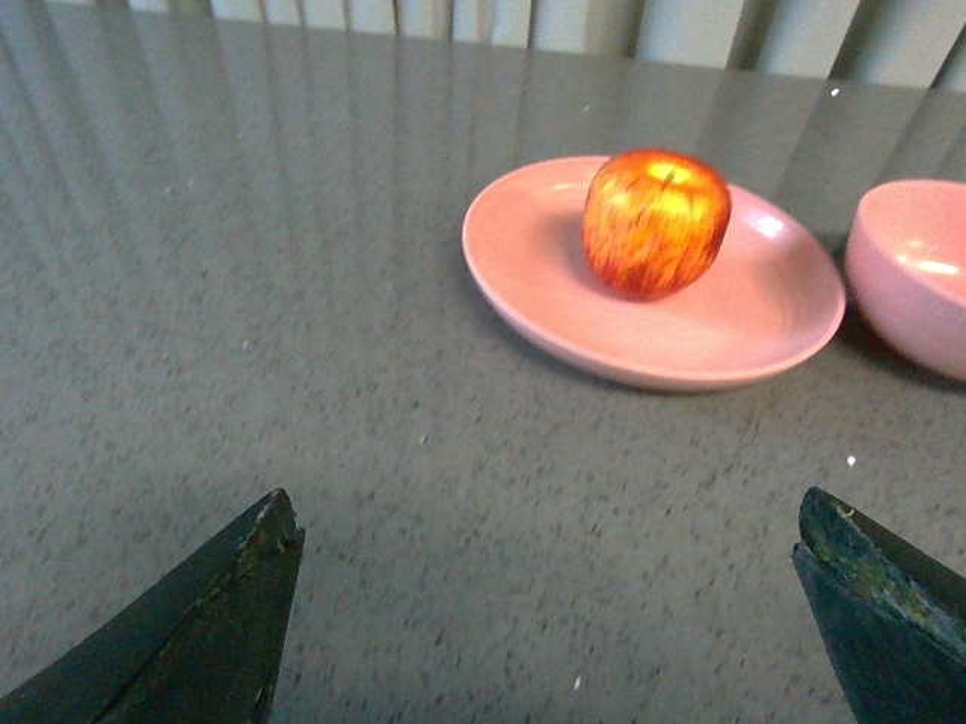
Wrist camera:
### Which direction, right or left, would the apple travel in this view if relocated to the gripper's other side?
A. right
B. left
B. left

### Dragging the bowl at 907,237 to the right in the image: away from the centre or toward the centre?
A. away from the centre
B. toward the centre
A. away from the centre

### If this image were displayed normally, would the apple show up on the right or left half?
A. right
B. left
A. right

